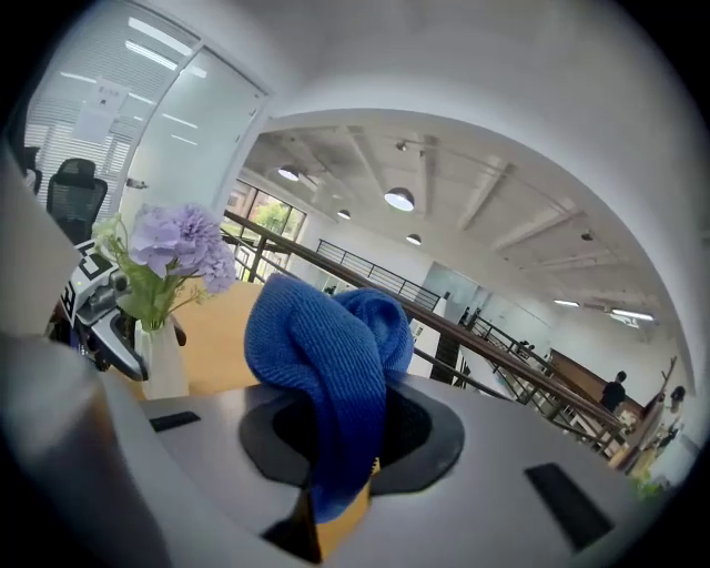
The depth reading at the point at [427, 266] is 19.8 ft.
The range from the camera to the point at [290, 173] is 10.7 ft.
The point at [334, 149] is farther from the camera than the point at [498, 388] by 4.2 ft.
